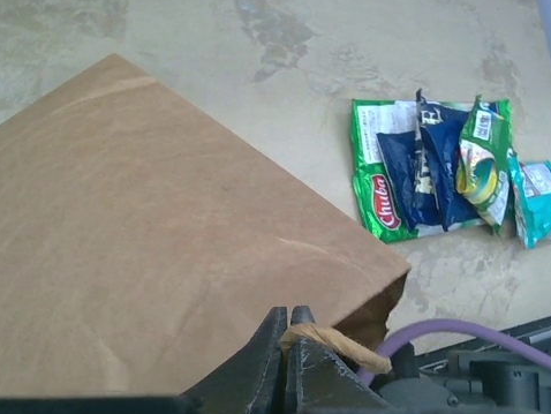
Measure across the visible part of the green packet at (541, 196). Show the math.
Real span: about 12.1 cm
Opposite edges: (535, 162), (550, 239)
Span in pixels = sqrt((550 - 535)^2 + (239 - 162)^2) = 78 px
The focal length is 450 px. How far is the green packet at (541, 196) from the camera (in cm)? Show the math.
Depth = focal length * real span / span in pixels = 450 * 12.1 / 78 = 69.8 cm
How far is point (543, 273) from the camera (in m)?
0.702
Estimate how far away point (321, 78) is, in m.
0.575
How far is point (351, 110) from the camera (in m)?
0.588
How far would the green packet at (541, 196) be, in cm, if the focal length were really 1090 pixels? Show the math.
Depth = focal length * real span / span in pixels = 1090 * 12.1 / 78 = 169.1 cm
